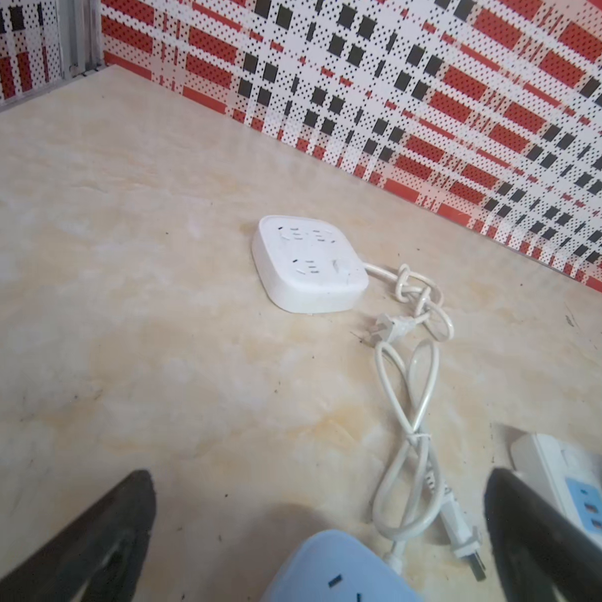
Operator: Before approaching the pale blue rounded socket block at 342,568, how far must I move horizontally and vertically to be lined up?
1. right 1.2 centimeters / up 9.2 centimeters 2. right 1.2 centimeters / down 9.2 centimeters
Robot: 2. right 1.2 centimeters / down 9.2 centimeters
